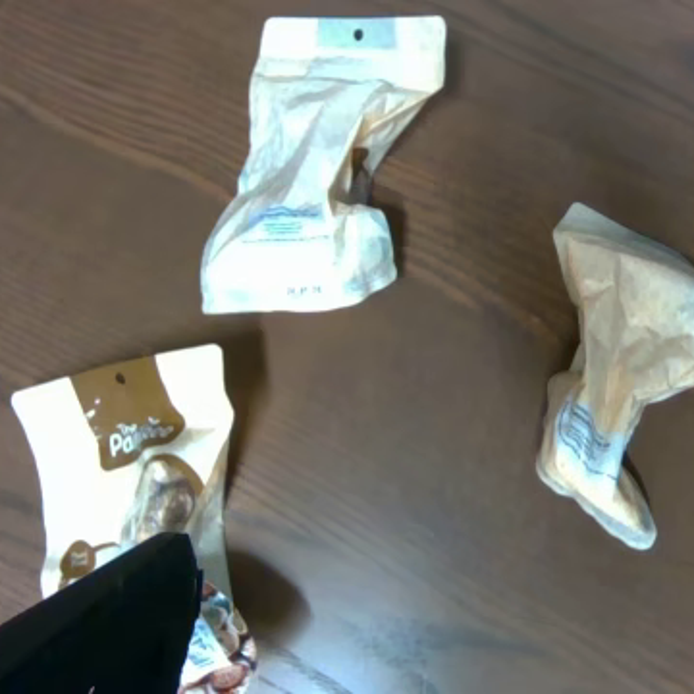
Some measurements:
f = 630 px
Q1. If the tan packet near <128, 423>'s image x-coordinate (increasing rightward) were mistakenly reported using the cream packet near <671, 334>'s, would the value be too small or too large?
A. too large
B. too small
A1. A

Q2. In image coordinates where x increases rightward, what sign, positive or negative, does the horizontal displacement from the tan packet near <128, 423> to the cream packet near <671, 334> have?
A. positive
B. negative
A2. A

